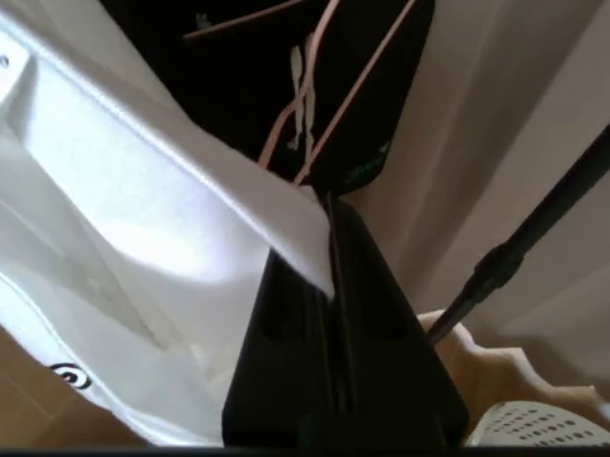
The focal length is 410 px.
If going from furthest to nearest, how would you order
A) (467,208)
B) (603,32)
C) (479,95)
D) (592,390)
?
(592,390) > (467,208) > (479,95) > (603,32)

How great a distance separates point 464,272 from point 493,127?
0.42 m

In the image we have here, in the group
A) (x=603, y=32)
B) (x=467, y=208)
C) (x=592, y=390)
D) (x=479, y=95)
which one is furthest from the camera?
(x=592, y=390)

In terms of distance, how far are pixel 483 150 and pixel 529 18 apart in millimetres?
218

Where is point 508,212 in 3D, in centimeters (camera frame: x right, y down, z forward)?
(36.0, -2.9, 74.8)

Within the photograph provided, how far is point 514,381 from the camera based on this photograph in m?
1.13

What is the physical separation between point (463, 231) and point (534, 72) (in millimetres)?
382

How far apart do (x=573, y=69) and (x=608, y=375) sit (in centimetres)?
77.5

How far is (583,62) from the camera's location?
0.49 meters

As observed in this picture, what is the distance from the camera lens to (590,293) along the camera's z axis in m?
0.78

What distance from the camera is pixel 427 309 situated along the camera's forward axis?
3.914 feet

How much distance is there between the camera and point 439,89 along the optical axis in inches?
25.05

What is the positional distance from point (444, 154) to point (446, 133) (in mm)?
48

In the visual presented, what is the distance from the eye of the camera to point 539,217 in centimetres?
37.5

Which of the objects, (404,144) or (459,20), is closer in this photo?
(459,20)

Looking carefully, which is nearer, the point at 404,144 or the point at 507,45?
the point at 507,45

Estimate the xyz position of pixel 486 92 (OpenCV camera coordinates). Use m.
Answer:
(0.255, -0.194, 0.594)

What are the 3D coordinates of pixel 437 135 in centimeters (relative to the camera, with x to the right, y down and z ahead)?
(22.3, -15.8, 70.7)

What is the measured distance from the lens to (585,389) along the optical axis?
3.397 ft

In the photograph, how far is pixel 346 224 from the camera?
0.11 metres

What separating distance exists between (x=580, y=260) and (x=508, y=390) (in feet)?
1.77

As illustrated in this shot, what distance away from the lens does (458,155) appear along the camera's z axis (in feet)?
2.35
